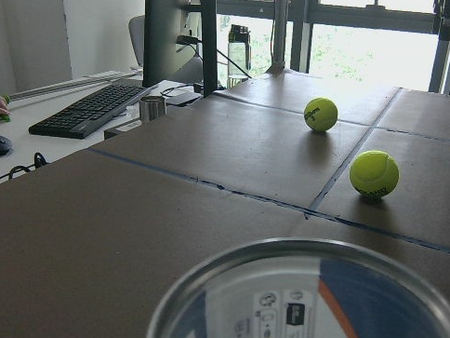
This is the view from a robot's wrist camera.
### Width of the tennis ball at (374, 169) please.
6.6 centimeters

